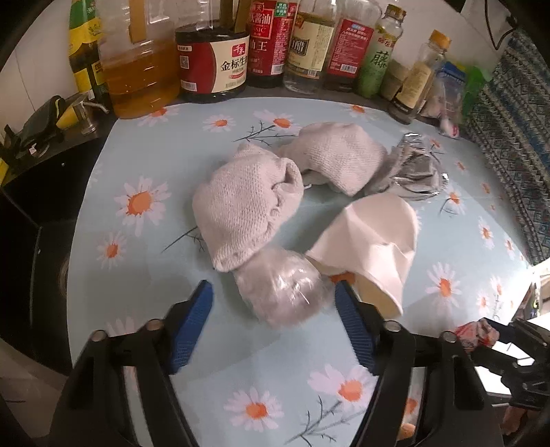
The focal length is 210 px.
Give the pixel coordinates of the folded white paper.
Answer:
371,244
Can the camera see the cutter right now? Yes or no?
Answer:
No.
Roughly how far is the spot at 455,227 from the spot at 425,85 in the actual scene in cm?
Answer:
23.1
